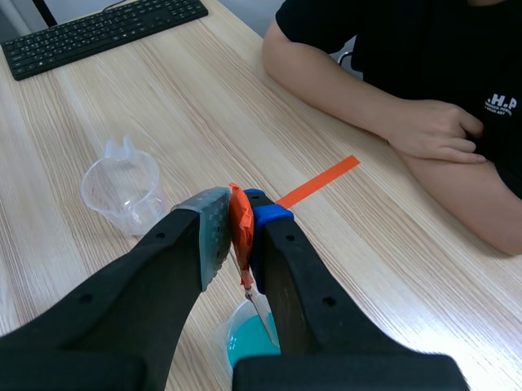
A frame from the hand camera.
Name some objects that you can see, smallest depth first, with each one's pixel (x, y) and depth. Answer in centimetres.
1. cup with teal liquid: [246, 336]; 35.3 cm
2. clear plastic cup: [123, 186]; 45.0 cm
3. orange tape strip: [296, 195]; 47.5 cm
4. black keyboard: [59, 46]; 64.6 cm

